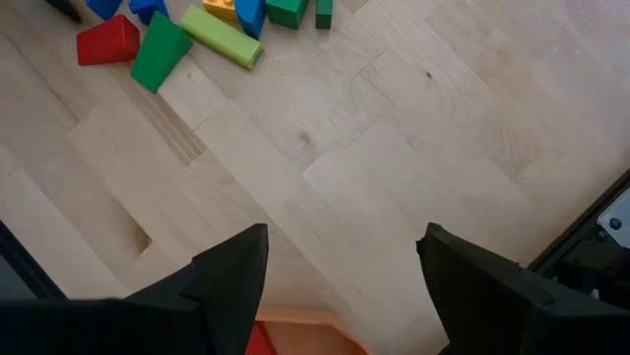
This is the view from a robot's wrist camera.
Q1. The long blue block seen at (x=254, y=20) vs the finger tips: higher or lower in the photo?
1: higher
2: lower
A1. 1

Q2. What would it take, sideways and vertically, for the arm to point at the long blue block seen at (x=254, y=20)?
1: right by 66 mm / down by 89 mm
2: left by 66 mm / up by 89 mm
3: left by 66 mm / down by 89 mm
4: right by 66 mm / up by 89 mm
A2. 2

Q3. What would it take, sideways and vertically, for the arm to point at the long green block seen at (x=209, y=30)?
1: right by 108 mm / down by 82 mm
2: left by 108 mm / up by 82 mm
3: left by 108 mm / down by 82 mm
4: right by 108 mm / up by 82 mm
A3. 2

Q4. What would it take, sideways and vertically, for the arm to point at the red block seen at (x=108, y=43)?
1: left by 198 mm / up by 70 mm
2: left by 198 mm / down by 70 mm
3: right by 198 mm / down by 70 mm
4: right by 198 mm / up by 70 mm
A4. 1

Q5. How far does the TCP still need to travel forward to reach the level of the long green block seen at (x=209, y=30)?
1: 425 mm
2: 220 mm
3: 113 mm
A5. 2

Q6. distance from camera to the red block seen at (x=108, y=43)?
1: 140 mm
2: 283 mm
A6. 2

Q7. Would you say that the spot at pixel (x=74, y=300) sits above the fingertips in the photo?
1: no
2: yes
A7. 1

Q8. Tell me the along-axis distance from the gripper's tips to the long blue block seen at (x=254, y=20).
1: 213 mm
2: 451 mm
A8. 1

